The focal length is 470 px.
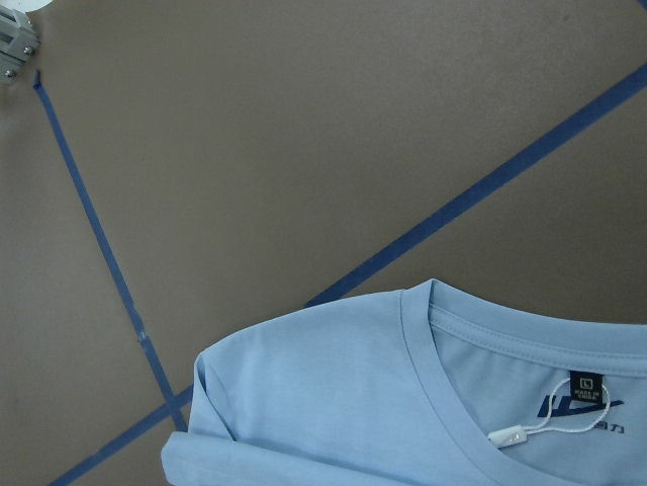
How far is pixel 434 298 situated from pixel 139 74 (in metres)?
0.31

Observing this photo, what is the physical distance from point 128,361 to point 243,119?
0.21 m

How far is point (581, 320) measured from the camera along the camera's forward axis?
241 millimetres

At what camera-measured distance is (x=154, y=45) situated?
39.6 cm

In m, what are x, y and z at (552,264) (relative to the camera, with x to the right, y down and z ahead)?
(0.121, 0.012, 0.249)

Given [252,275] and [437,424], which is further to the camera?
[252,275]

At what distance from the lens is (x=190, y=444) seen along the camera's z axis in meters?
0.33

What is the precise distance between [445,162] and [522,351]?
0.12 metres

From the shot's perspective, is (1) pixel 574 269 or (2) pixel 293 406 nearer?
(1) pixel 574 269

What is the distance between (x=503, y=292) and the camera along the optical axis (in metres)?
0.26

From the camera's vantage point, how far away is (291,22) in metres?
0.34

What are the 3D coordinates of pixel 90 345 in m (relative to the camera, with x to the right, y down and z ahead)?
(-0.200, 0.089, 0.400)

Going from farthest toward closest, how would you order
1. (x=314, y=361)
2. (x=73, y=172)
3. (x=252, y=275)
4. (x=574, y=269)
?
(x=73, y=172), (x=252, y=275), (x=314, y=361), (x=574, y=269)

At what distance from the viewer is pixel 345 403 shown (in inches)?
11.57

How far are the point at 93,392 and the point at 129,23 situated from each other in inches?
12.64

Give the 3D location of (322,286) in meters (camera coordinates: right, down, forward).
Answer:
(-0.001, 0.029, 0.306)

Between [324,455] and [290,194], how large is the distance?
0.563 feet

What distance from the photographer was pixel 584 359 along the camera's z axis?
236mm

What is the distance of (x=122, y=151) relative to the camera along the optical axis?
1.319 feet

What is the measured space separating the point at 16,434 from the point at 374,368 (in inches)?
14.40

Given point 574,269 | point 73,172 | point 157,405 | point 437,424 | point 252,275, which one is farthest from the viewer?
point 73,172

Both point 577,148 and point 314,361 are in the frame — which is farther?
point 314,361

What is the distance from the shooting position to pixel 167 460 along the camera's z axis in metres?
0.34
